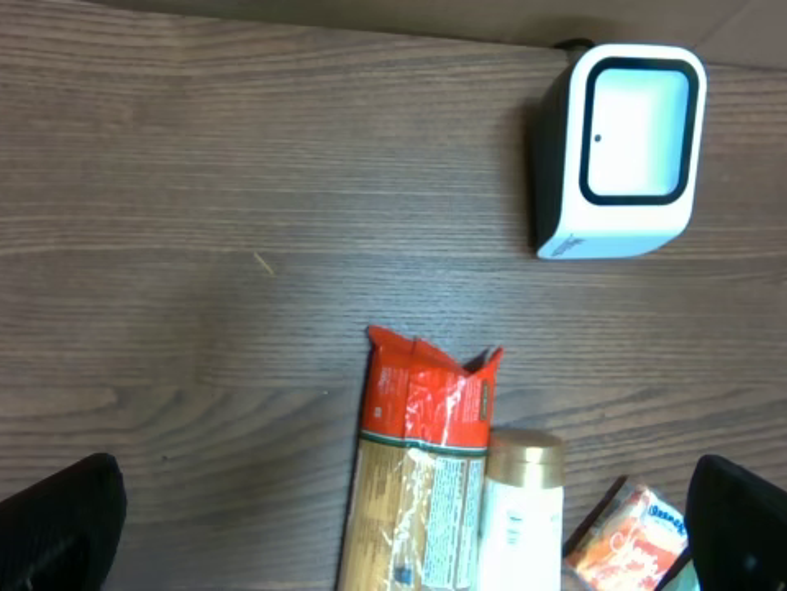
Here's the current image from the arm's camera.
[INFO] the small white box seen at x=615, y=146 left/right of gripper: right
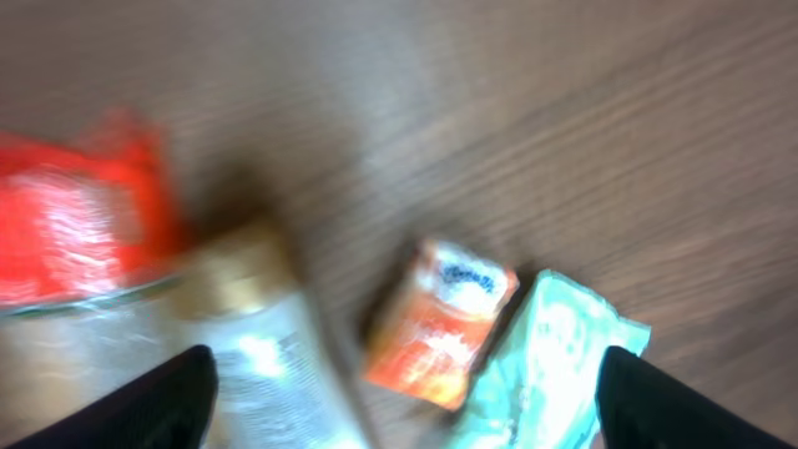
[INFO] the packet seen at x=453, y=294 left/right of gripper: right
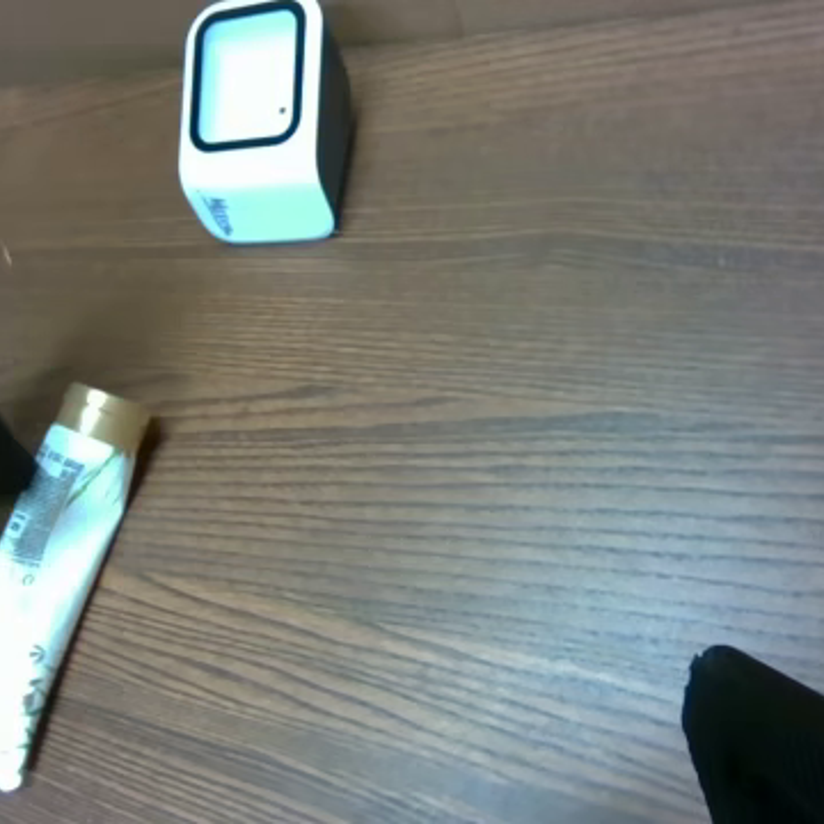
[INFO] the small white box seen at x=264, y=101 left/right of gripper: left
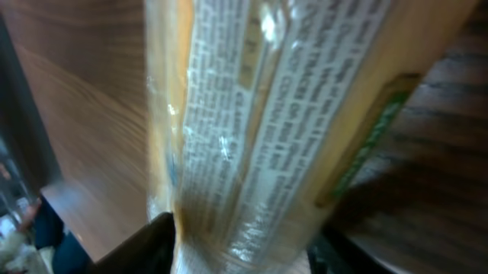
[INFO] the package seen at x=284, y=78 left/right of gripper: right
